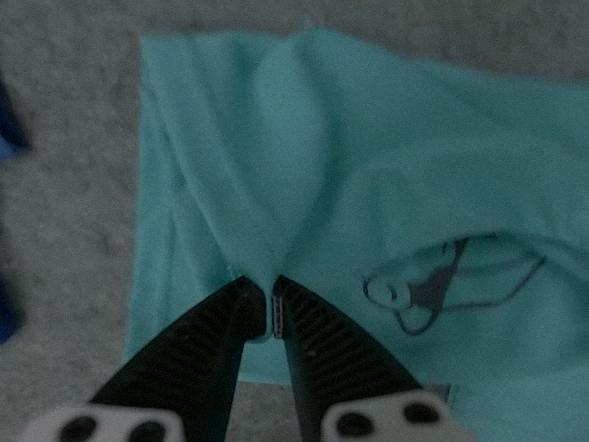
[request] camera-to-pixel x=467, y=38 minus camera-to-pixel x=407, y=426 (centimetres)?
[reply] 13.0
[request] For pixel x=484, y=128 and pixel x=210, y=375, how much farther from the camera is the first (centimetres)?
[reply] 9.1
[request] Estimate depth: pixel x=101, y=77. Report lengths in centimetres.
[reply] 19.1
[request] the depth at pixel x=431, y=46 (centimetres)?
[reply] 20.0
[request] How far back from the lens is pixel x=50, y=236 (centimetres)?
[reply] 20.3
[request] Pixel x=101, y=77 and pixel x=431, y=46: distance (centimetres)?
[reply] 15.4
